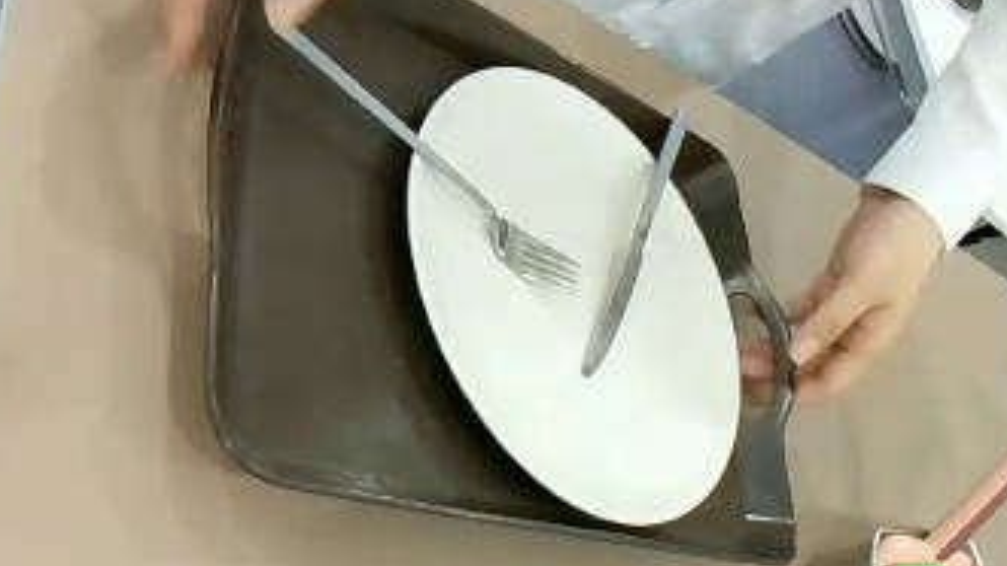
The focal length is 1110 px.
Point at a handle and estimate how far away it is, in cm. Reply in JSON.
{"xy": [743, 284], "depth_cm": 69.6}
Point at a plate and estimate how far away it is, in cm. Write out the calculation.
Position in the image: (628, 442)
Edges: (466, 81), (682, 513)
Size in the image = √((682 − 466)² + (513 − 81)²) = 483 px
Actual size ≈ 25.1 cm
Distance from the camera = focal length × actual size ÷ size in the image = 1110 × 25.1 ÷ 483 = 57.7 cm
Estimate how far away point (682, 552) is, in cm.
57.4
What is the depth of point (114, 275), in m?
0.40
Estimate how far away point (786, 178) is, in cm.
86.1
